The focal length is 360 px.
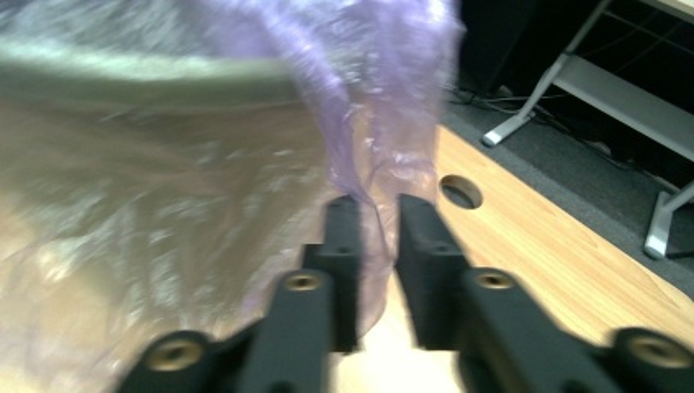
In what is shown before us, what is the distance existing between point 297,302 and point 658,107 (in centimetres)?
199.0

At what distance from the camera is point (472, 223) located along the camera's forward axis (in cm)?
35.6

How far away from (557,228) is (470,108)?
1595 millimetres

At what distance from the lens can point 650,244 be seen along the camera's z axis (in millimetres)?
1391

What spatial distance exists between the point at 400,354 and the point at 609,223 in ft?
5.340

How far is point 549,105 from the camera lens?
1.863 metres

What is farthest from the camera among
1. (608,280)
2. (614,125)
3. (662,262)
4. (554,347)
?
(614,125)

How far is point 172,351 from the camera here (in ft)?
0.187

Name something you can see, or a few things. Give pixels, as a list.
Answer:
- film (360, 154)

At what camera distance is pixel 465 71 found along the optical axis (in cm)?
182.2

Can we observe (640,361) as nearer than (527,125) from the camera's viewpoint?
Yes

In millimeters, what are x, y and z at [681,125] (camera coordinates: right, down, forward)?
(1390, -295, 1466)

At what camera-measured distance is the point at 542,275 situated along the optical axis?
331 millimetres

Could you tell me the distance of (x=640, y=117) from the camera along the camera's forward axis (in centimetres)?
152.3

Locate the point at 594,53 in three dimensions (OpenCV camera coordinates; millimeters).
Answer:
(1117, -644, 1586)

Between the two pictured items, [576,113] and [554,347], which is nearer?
[554,347]

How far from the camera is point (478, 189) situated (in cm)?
39.3

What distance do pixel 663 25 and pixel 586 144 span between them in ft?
1.947
